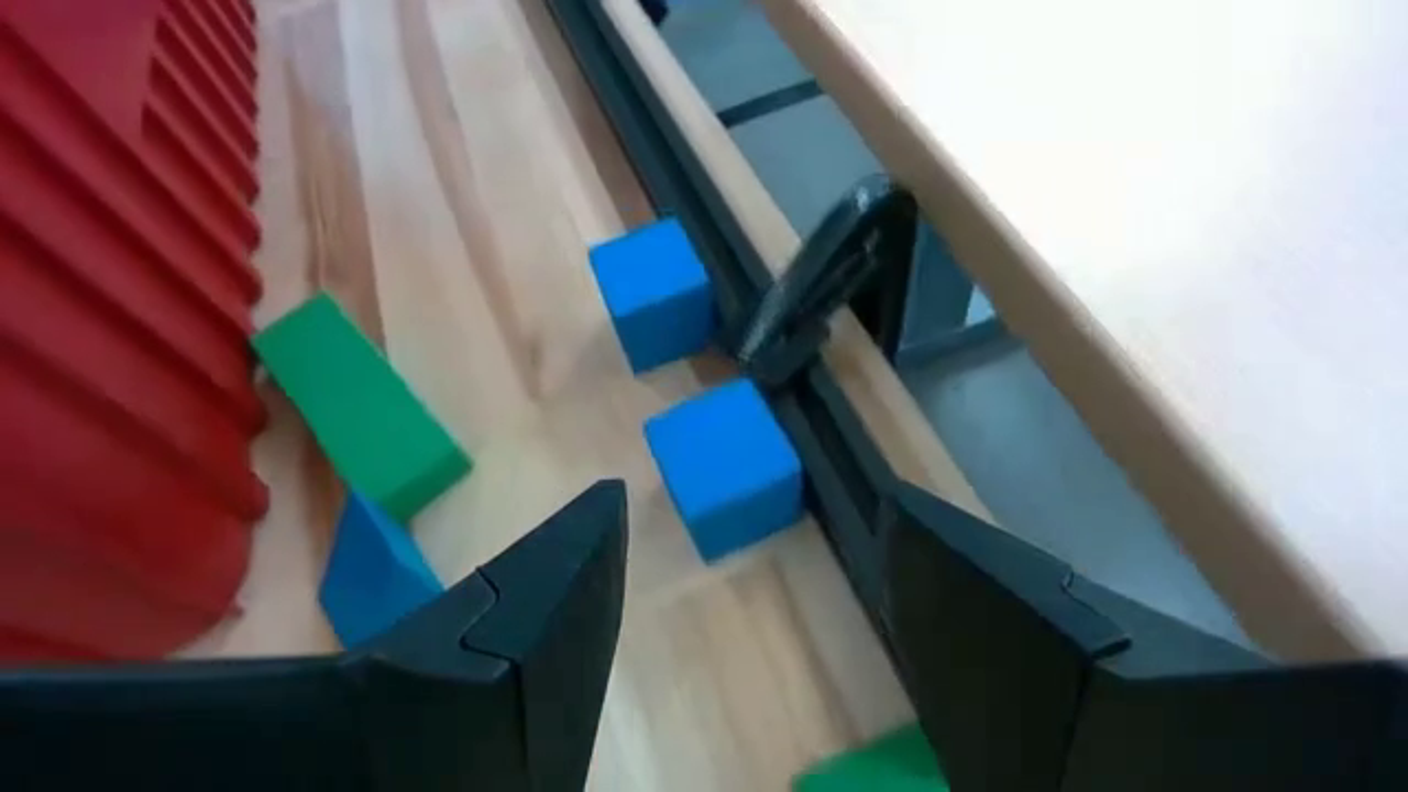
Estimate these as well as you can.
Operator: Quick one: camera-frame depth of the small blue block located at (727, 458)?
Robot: 6.8 inches
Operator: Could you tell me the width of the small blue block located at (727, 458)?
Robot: 1.2 inches
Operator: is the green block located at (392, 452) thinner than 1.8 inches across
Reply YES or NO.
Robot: YES
